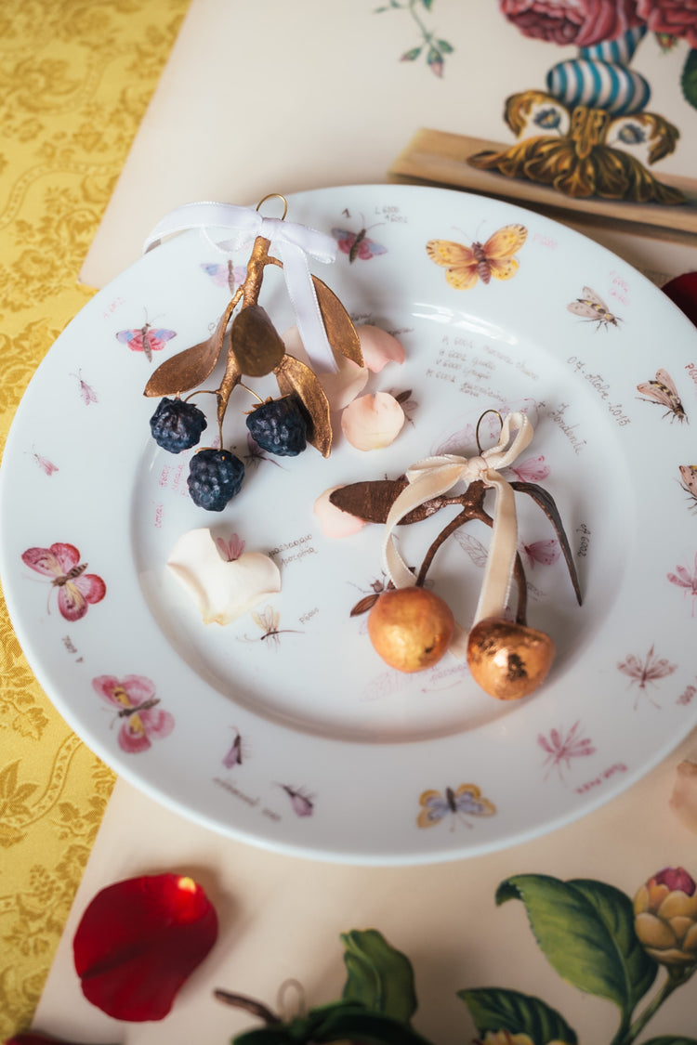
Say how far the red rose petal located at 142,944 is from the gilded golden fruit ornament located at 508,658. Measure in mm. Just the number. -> 154
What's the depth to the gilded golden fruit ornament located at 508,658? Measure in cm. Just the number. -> 40.0
